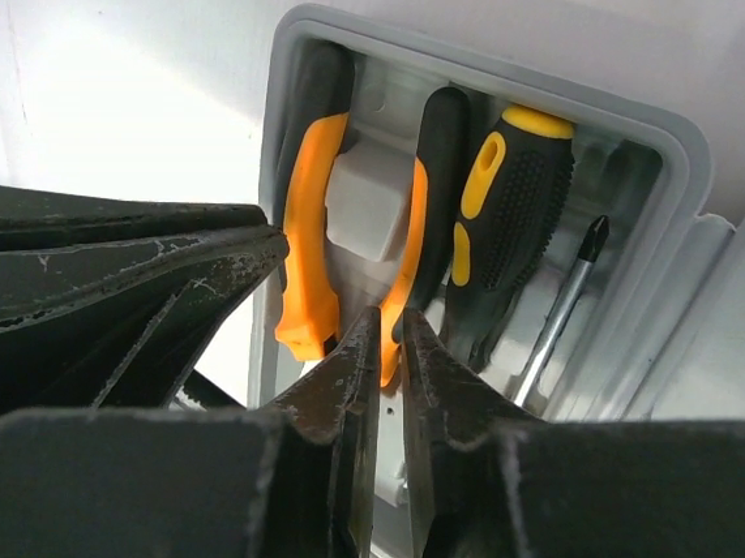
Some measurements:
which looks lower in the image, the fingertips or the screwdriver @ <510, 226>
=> the fingertips
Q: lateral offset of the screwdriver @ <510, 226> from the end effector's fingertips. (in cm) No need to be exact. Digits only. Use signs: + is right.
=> 3
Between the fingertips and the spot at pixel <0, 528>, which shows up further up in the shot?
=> the fingertips
